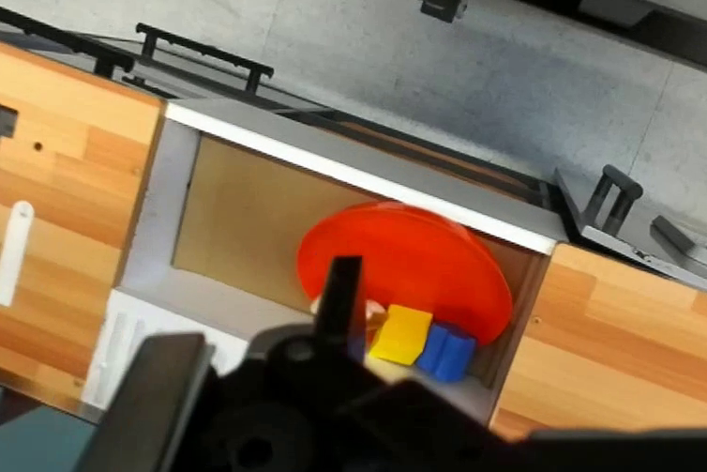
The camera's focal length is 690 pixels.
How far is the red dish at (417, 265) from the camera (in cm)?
58.7
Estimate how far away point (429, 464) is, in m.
0.08
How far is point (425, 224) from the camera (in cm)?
57.2
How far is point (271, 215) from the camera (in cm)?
64.6
